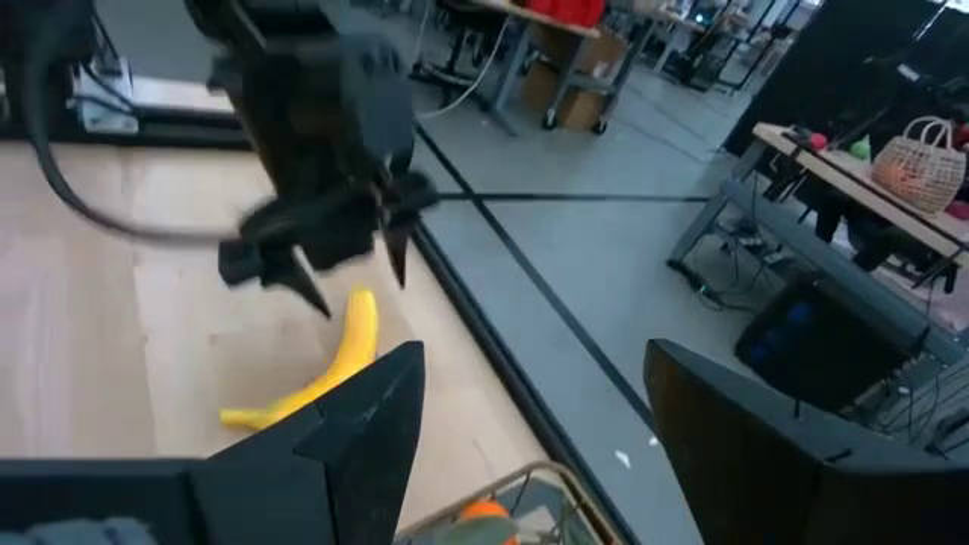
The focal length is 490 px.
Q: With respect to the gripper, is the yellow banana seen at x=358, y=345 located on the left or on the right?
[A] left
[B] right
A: A
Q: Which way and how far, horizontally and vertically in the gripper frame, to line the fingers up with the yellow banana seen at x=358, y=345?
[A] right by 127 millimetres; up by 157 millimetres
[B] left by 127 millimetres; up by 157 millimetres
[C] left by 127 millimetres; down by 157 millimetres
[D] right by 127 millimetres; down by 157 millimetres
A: C
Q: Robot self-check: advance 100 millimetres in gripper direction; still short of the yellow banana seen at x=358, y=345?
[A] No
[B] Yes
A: B
